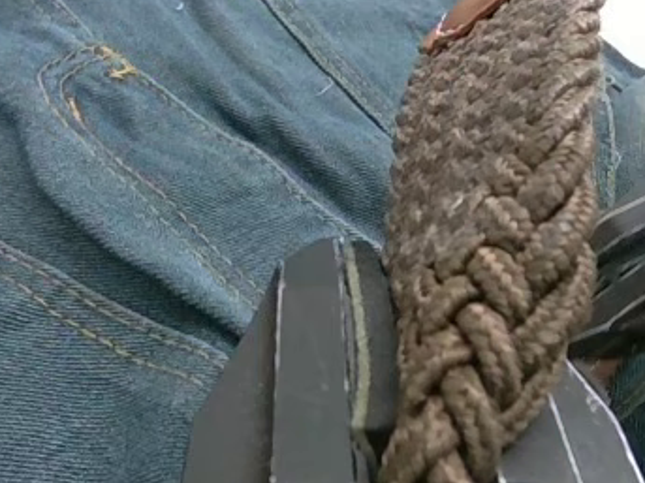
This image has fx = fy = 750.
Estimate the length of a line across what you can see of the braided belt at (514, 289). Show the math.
Physical size ~ 1.9 cm
Endpoints: (390, 278), (591, 296)
Size in pixels = sqrt((591 - 390)**2 + (296 - 278)**2) = 202 px
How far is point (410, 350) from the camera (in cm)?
6.4
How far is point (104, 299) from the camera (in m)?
0.18
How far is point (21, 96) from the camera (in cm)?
22.3
